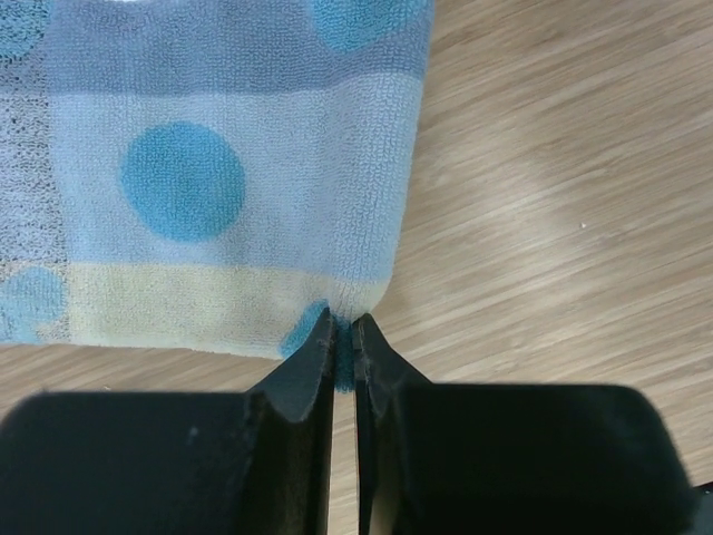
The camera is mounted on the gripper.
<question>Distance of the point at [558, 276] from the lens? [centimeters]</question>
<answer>18.5 cm.</answer>
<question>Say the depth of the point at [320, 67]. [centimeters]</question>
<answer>14.2 cm.</answer>
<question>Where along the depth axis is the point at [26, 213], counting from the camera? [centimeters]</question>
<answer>15.8 cm.</answer>
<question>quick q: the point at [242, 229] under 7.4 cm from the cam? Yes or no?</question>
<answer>No.</answer>
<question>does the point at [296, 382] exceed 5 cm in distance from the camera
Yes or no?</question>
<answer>Yes.</answer>
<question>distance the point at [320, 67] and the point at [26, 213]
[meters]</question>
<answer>0.119 m.</answer>
